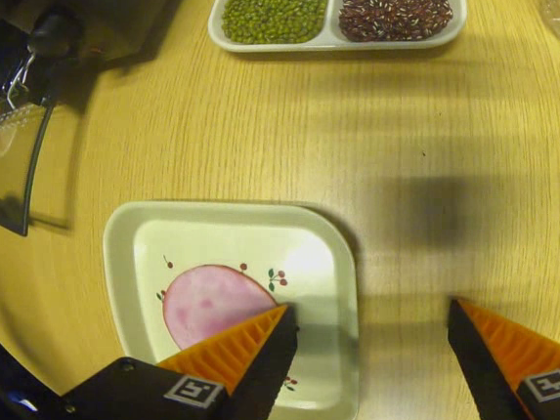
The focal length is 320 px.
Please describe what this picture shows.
A gripper with orange fingers is positioned above a wooden table, on which a pale decorated plate holds a round pink slice and a divided dish contains small green and dark red grains.
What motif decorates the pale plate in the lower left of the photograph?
Small red cherries with leaves
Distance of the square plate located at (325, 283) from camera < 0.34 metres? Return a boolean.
true
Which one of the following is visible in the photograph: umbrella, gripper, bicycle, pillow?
Gripper
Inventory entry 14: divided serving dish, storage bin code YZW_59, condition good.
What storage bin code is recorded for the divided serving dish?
The recorded storage bin code is YZW_59.
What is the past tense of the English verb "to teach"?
The past tense of "to teach" is "taught".
